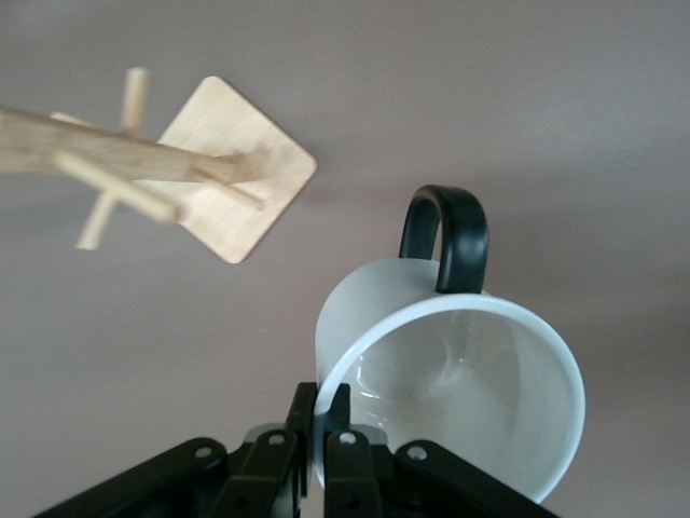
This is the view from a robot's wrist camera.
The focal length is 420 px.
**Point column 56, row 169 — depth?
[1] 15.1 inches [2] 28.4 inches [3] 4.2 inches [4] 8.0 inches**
4

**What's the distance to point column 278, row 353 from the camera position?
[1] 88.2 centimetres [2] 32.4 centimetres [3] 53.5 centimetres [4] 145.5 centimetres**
3

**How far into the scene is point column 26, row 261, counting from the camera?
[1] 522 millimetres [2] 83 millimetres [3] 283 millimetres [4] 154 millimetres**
1

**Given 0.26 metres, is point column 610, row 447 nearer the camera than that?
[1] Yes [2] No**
2

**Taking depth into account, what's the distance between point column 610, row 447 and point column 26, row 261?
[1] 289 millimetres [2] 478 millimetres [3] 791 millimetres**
3

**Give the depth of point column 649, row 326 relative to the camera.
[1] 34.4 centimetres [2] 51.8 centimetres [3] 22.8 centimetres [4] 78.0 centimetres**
2

